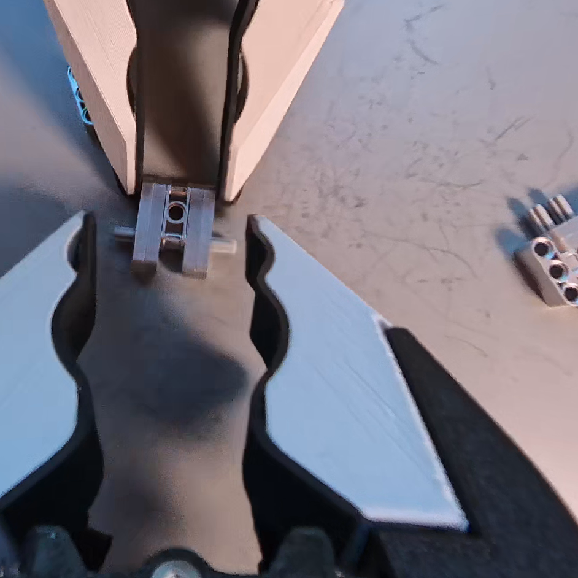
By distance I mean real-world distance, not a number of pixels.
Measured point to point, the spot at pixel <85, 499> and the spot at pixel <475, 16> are 204 mm apart.
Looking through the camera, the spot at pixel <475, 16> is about 195 mm away.
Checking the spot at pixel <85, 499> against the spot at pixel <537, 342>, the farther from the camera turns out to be the spot at pixel <537, 342>.
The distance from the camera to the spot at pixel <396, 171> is 179 mm.
